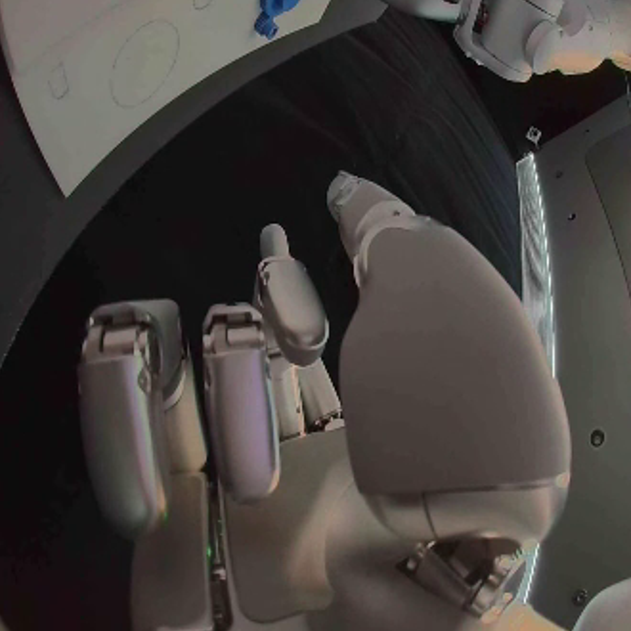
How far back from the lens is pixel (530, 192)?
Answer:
I'd say 1.80 metres.
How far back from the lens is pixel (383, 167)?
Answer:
I'd say 0.85 metres.
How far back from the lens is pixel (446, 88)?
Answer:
I'd say 1.42 metres.
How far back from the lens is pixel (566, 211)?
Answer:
I'd say 1.36 metres.
